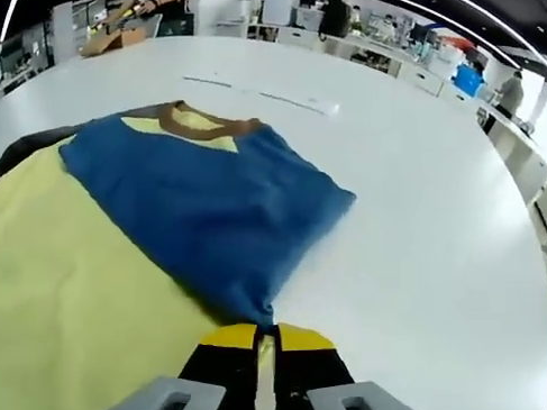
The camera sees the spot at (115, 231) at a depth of 6 inches.
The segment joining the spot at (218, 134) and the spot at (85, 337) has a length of 9 inches.
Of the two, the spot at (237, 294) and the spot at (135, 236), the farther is the spot at (135, 236).
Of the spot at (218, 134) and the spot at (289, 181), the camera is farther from the spot at (218, 134).
